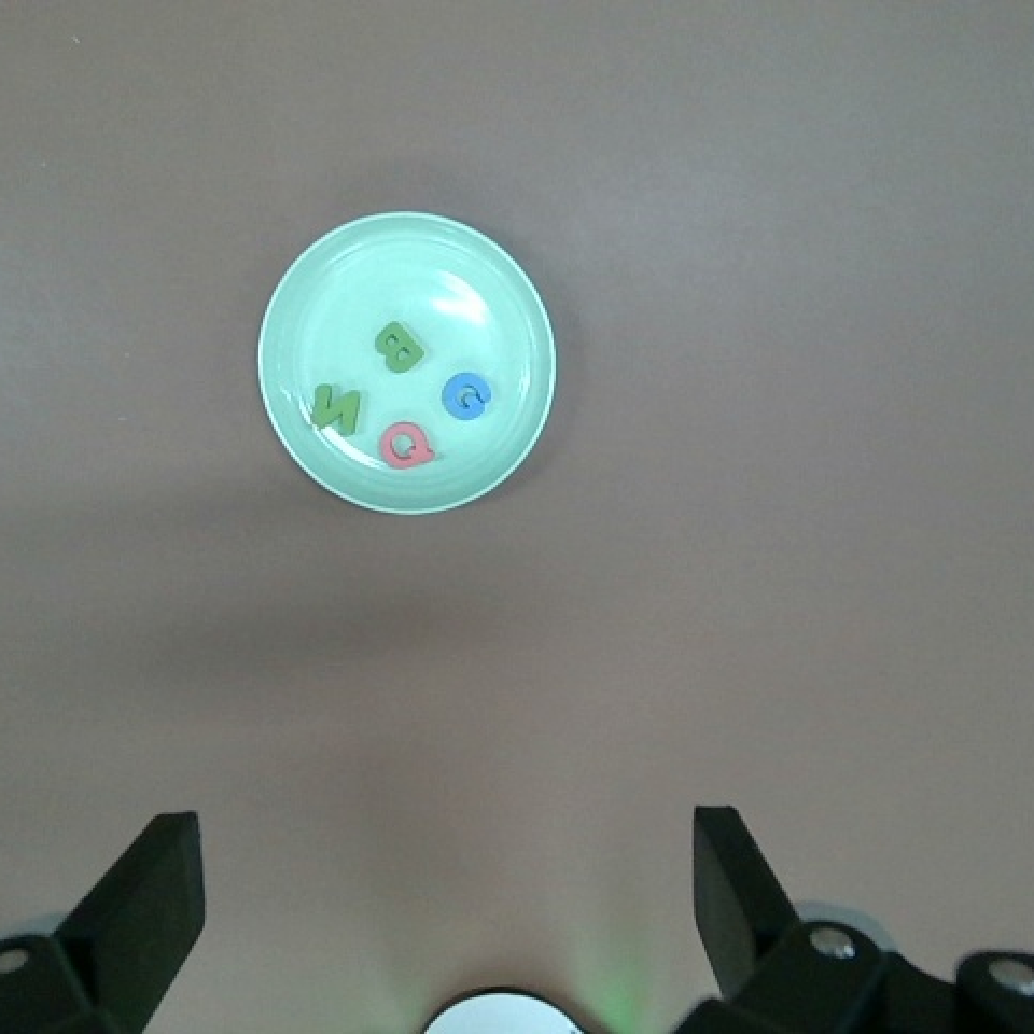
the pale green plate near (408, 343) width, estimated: 20 centimetres
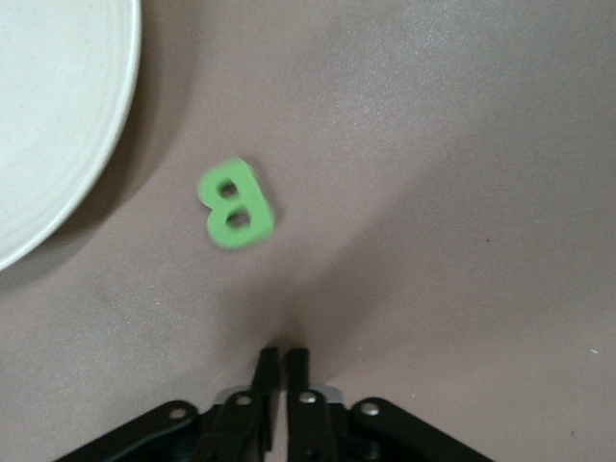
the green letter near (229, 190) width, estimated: 2 centimetres
